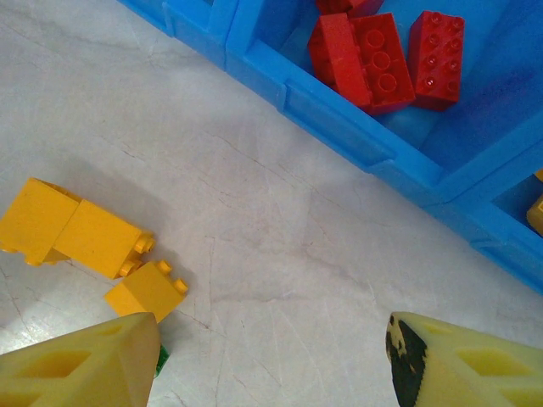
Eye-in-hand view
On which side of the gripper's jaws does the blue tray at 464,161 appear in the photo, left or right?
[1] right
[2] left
[1]
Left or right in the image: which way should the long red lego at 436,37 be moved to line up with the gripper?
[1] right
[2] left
[2]
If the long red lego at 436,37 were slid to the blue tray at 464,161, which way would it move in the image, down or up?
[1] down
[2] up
[1]
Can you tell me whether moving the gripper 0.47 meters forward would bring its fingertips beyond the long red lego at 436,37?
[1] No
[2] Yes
[2]
